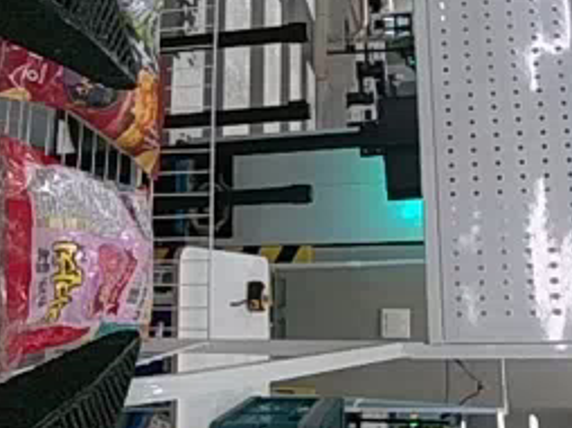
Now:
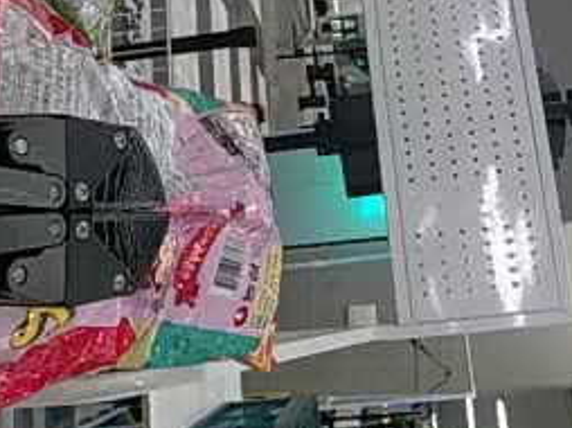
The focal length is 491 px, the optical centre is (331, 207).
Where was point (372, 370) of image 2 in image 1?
[402, 376]
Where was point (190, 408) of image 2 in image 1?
[217, 400]
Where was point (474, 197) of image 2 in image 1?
[518, 214]
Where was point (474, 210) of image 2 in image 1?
[518, 229]
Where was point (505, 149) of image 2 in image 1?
[556, 165]
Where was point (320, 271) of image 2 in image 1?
[356, 271]
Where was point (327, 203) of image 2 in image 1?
[366, 204]
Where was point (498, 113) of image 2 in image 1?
[551, 127]
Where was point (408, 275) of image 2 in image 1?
[443, 293]
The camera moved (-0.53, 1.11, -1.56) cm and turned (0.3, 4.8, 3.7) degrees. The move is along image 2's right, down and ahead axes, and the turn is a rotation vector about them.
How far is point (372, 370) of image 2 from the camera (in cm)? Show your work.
In image 1: (402, 376)
Lens distortion: small
Without the rotation = (402, 376) rotated by (-0.3, -4.8, -3.7) degrees = (371, 374)
Parallax in y = 374 - 370 = 4 px, too small to triangulate
Depth ~ 209.1 cm
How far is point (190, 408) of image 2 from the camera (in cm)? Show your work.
In image 1: (217, 400)
Lens distortion: small
Without the rotation = (217, 400) rotated by (-0.3, -4.8, -3.7) degrees = (186, 416)
Parallax in y = 416 - 408 = 8 px, too small to triangulate
Depth ~ 110.1 cm
